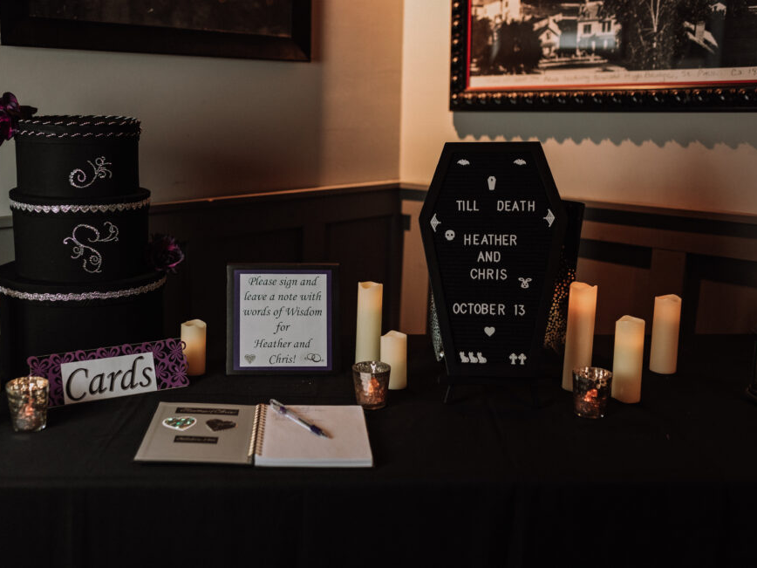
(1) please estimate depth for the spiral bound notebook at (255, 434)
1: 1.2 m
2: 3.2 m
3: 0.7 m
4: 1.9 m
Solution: 4: 1.9 m
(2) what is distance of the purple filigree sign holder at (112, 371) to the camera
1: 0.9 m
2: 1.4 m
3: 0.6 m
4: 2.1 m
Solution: 4: 2.1 m
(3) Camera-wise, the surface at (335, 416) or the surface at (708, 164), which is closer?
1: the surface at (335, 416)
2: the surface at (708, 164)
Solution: 1: the surface at (335, 416)
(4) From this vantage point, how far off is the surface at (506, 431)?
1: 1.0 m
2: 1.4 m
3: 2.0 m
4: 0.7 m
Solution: 3: 2.0 m
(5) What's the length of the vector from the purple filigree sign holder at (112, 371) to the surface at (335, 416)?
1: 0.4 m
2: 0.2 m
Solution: 1: 0.4 m
